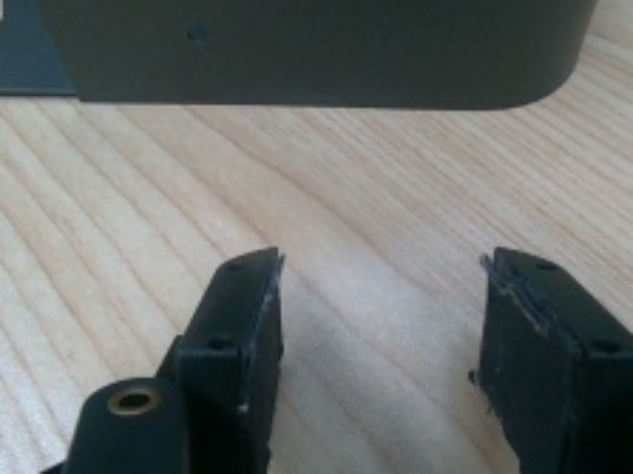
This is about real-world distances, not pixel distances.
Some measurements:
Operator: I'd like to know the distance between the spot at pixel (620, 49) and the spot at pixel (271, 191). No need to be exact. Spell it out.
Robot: nine centimetres
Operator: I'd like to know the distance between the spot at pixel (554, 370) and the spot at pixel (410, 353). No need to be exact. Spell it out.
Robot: four centimetres
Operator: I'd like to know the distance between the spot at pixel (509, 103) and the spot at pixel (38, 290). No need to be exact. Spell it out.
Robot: eleven centimetres
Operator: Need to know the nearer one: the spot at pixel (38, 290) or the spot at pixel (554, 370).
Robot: the spot at pixel (554, 370)
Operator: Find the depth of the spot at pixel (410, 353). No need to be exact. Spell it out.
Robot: eleven centimetres
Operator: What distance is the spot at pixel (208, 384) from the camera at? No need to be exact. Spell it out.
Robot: seven centimetres
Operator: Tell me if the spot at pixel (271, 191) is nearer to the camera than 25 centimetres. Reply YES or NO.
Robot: YES
